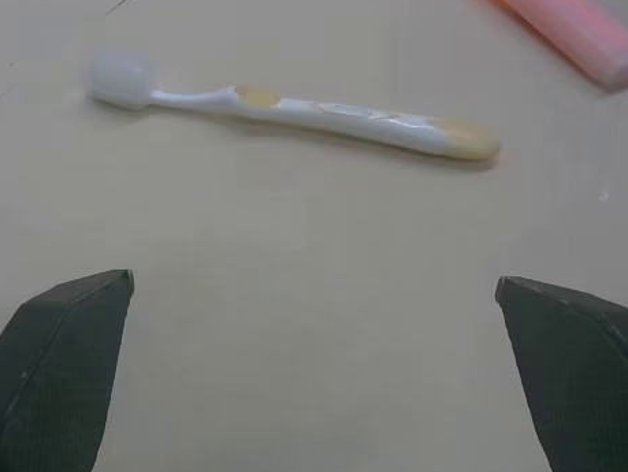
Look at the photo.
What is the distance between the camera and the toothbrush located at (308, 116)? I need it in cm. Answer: ~24.3 centimetres.
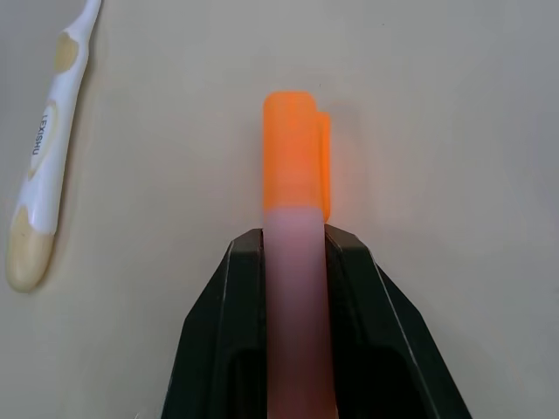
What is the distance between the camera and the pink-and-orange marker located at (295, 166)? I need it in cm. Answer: ~9.1 centimetres.
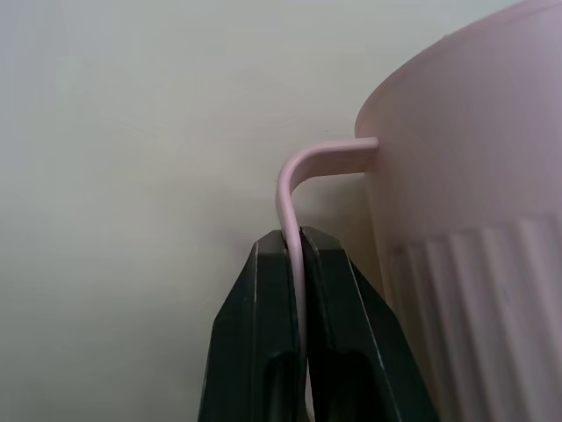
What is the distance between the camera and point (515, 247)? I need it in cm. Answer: ~6.6 centimetres.
